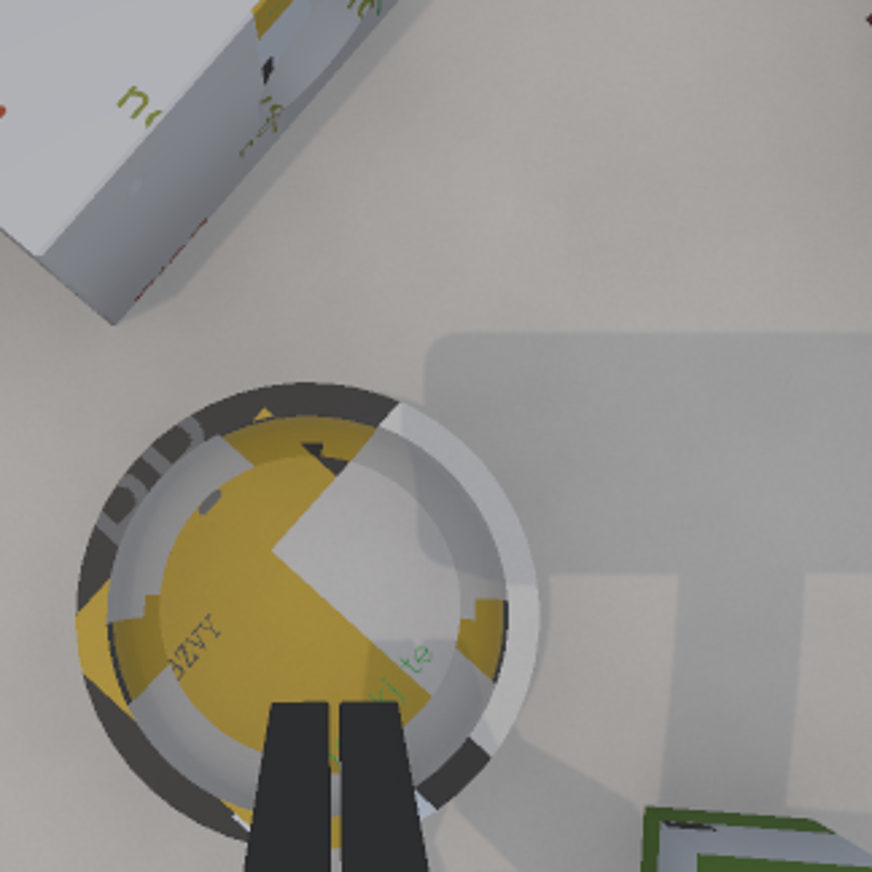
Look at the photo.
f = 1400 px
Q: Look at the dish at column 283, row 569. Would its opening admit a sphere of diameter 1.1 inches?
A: yes
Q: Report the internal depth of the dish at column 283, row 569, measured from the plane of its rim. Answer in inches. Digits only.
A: 0.6
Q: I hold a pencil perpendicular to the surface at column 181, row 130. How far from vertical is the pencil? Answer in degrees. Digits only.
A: 90
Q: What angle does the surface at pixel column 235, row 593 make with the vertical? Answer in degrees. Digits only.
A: 90
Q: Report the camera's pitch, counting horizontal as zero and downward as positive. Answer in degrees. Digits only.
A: 84
